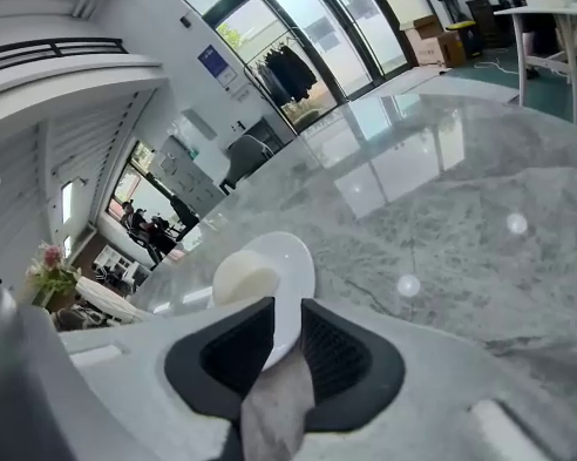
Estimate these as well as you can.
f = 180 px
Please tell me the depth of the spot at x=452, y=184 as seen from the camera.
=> 0.119 m
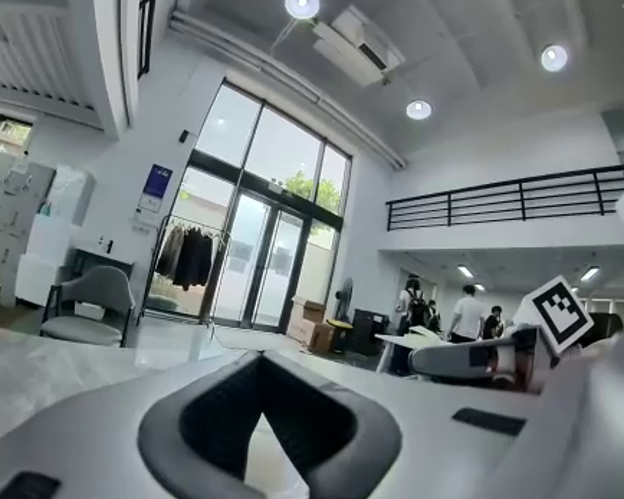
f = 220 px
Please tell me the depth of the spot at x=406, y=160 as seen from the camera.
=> 5.727 m
